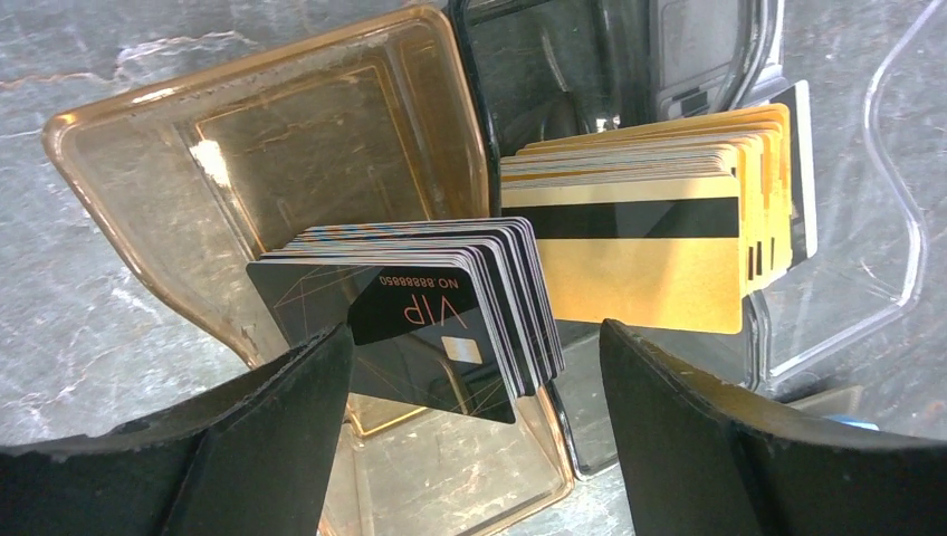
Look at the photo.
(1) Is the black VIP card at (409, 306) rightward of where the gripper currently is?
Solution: no
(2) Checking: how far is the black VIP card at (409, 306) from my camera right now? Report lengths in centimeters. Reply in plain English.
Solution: Roughly 13.3 centimetres.
